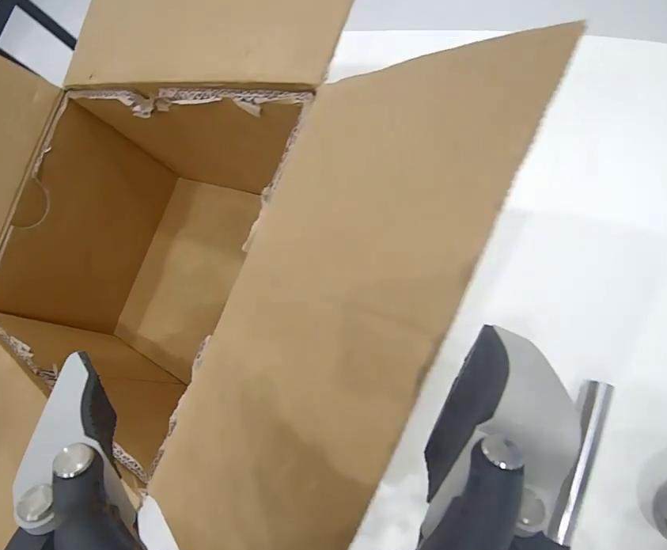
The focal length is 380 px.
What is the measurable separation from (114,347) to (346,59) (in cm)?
40.6

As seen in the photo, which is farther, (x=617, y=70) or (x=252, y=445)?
(x=617, y=70)

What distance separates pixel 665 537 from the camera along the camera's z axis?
0.211 meters

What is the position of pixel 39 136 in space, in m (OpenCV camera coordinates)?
(-0.300, -0.143, 0.368)

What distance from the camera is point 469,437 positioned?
83 millimetres

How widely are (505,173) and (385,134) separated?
0.052 metres

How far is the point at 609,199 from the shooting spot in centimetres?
28.2

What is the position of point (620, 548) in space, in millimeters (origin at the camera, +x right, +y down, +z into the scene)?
(173, 163, 220)

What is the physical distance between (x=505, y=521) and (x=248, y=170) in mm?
342

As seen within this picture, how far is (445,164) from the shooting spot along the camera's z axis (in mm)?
143

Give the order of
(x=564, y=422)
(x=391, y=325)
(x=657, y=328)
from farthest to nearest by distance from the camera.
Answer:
(x=657, y=328) → (x=391, y=325) → (x=564, y=422)

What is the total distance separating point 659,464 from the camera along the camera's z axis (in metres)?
0.226

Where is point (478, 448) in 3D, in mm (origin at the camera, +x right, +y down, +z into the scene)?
(28, 34, 74)

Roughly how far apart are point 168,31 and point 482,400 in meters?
0.332

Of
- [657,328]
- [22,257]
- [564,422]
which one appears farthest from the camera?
[22,257]

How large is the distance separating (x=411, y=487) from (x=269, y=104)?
11.02 inches

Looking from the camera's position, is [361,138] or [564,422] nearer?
[564,422]

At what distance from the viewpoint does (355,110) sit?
0.569ft

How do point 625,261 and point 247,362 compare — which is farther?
point 625,261

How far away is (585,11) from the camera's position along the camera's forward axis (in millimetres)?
988

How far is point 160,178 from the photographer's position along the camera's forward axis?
1.521 ft

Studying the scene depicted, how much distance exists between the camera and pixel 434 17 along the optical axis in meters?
1.176

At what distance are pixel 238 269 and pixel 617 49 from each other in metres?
0.373
